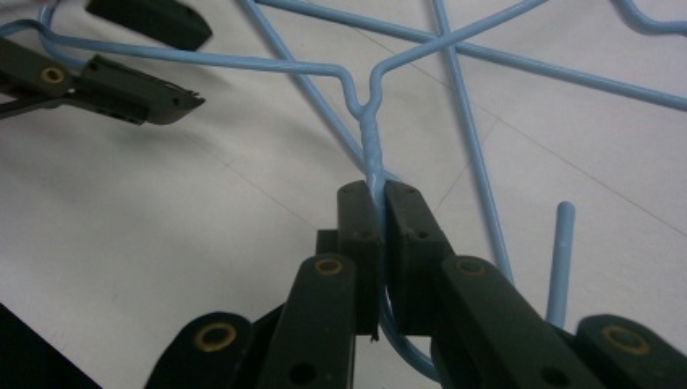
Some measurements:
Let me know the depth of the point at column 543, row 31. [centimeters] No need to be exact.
It's 17 cm away.
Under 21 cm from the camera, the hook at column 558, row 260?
Yes.
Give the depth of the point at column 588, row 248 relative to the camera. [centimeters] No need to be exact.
About 16 cm.
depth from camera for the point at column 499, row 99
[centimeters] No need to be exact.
17 cm or so.
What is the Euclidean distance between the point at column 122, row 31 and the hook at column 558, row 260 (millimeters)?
It comes to 237 mm.
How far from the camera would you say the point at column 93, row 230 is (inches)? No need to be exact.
Close to 6 in.
